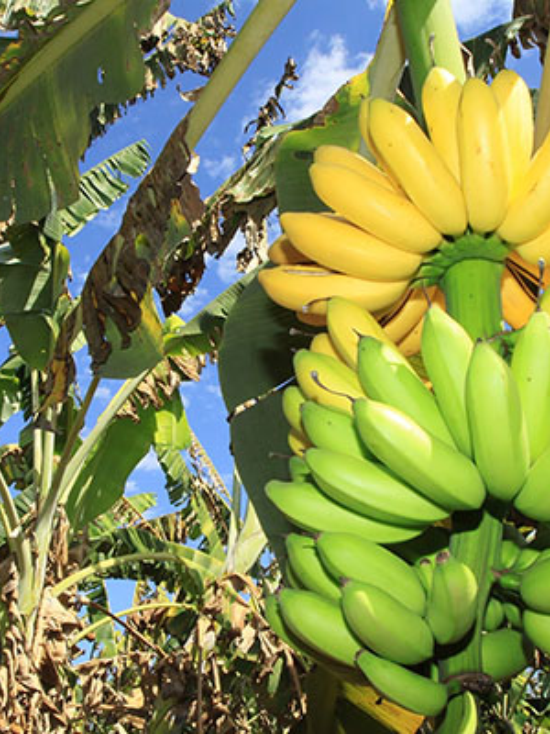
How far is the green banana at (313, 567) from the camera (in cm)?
100.9
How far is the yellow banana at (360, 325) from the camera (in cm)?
113.1
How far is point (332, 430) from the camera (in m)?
1.035
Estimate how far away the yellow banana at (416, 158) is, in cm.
112.7
